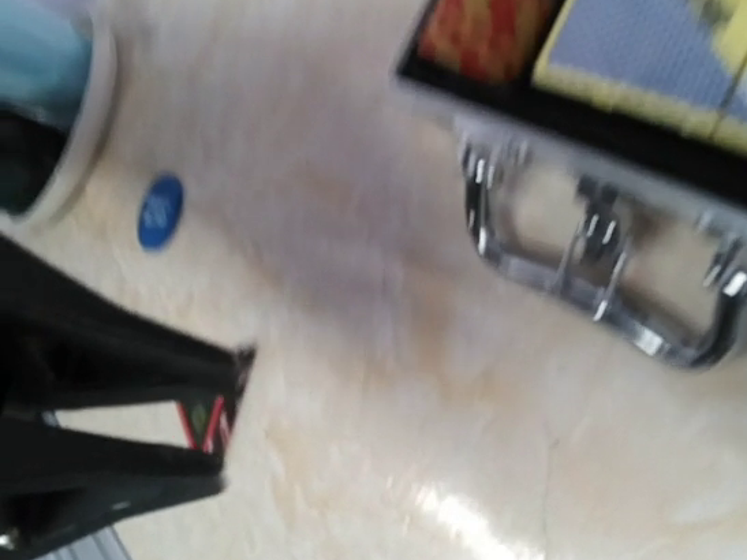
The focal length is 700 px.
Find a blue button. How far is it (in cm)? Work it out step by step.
Location: (165, 198)
Edge pixels: (147, 249), (174, 176)
Apparent size = √((174 − 147)² + (249 − 176)²) = 78 px
Physical size ≈ 4.8 cm
Depth = focal length × physical size ÷ apparent size = 700 × 4.8 ÷ 78 = 43.1 cm
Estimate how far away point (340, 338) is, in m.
0.290
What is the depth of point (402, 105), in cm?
29.6
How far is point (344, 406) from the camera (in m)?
0.280
